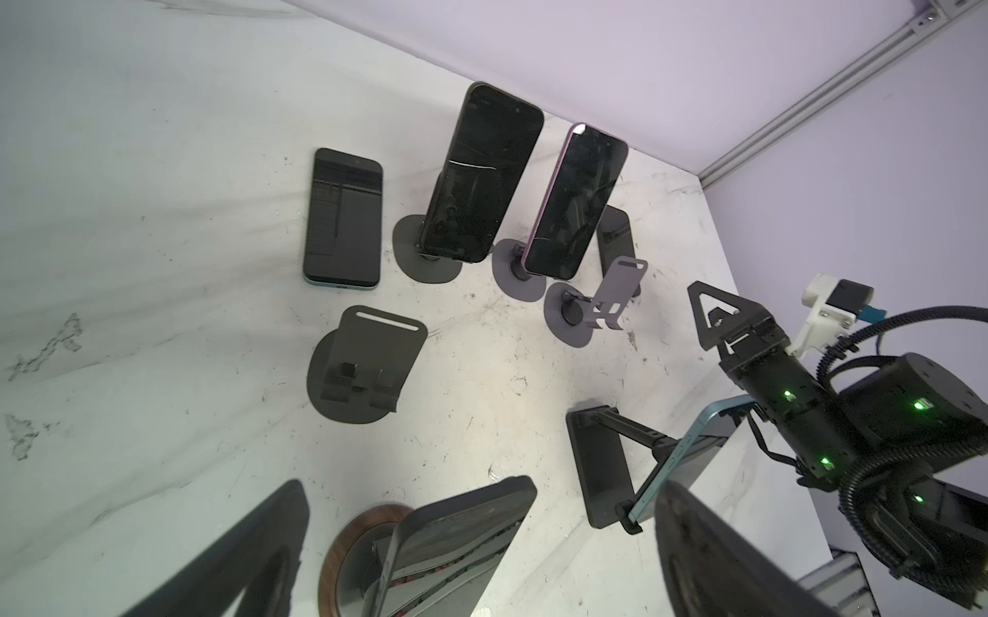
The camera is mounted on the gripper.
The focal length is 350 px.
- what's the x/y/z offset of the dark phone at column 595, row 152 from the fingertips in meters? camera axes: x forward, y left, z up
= (0.249, -0.109, 0.190)
